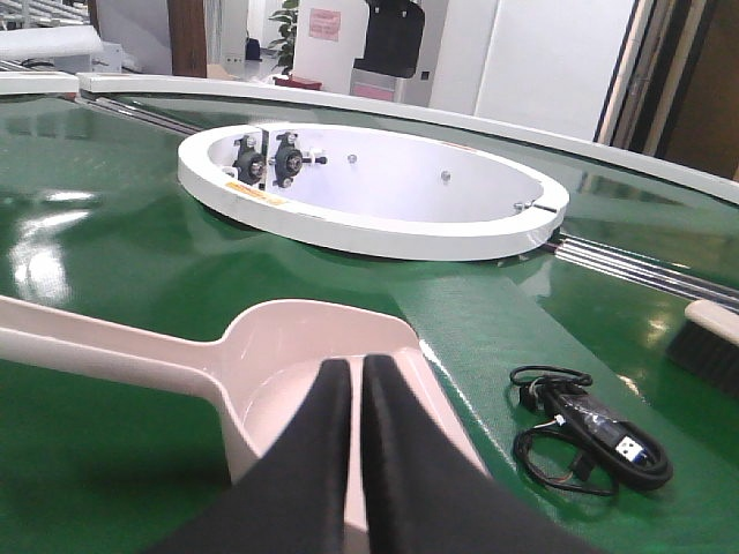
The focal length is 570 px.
The camera's distance to point [111, 480] comes out to 30.0 centimetres.
The camera is separated from point [537, 135] by 157.4 centimetres.
The range from the camera to point [341, 133] is 115.7 centimetres.
Point [717, 463] has a depth from the camera of 38.9 centimetres.
The range offset of point [136, 128] beyond point [418, 286] is 47.4 centimetres.
The distance from the camera to point [395, 210] is 118.9 centimetres.
The actual distance between point [537, 135] and point [341, 133] is close to 68.1 centimetres.
